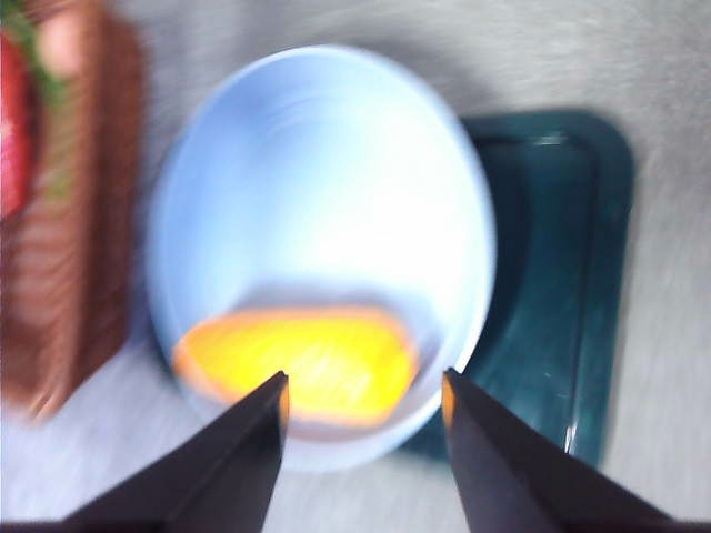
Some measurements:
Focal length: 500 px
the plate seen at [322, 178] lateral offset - Left by 2.2 centimetres
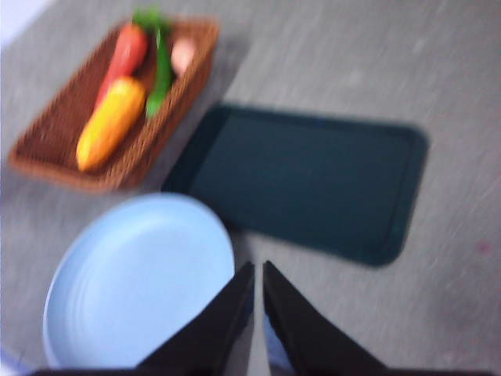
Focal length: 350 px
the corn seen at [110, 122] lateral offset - Left by 18.8 centimetres
